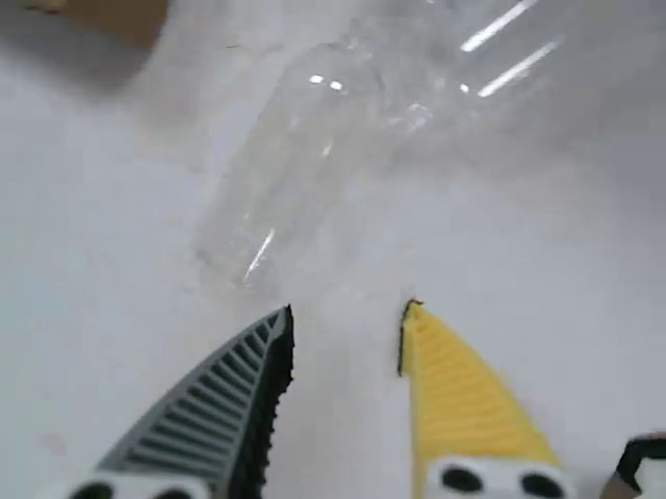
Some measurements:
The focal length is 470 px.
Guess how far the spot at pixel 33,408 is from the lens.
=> 11.9 inches
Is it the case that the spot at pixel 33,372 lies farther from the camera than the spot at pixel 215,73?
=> yep
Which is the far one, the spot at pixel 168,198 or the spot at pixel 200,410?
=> the spot at pixel 168,198
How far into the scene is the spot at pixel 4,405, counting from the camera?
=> 12.2 inches
